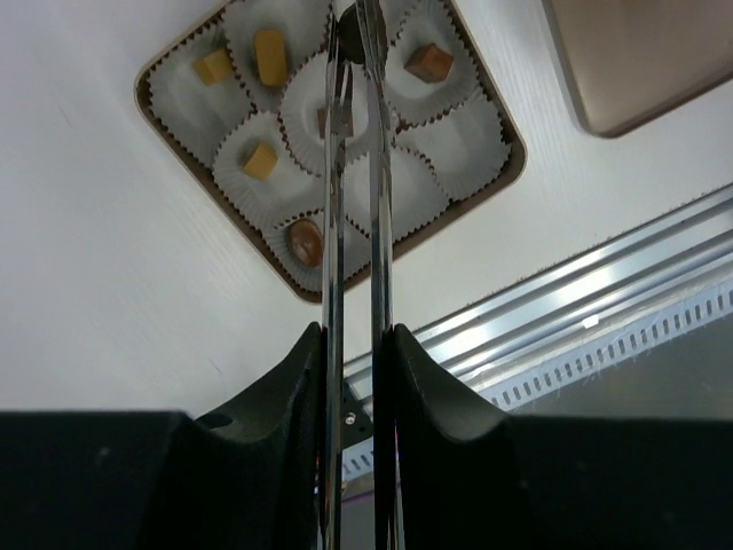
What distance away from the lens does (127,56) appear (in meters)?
0.291

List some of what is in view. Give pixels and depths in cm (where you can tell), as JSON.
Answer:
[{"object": "small dark chocolate", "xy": [352, 47]}, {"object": "square brown box", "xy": [495, 172], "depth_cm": 32.0}]

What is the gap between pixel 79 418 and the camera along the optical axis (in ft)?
0.111

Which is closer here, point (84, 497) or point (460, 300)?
point (84, 497)

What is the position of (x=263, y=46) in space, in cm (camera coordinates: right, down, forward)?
(-6.5, -14.5, 28.0)

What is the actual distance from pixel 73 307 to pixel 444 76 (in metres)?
0.334

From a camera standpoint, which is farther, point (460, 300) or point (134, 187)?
point (460, 300)

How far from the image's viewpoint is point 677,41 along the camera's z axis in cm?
32.0

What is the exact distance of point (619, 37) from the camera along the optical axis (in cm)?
31.5

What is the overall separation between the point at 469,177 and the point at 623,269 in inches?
7.12

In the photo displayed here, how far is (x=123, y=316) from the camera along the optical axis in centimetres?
36.9

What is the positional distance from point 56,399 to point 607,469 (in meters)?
0.477

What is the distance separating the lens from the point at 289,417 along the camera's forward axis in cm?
7.3

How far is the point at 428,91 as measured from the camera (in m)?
0.313

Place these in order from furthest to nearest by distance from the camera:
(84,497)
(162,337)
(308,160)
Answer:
(162,337) > (308,160) > (84,497)

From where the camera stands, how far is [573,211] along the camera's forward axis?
368 millimetres

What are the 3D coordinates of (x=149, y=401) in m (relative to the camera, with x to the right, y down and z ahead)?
(-0.199, 0.113, 0.407)

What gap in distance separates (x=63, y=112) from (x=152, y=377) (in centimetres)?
22.2
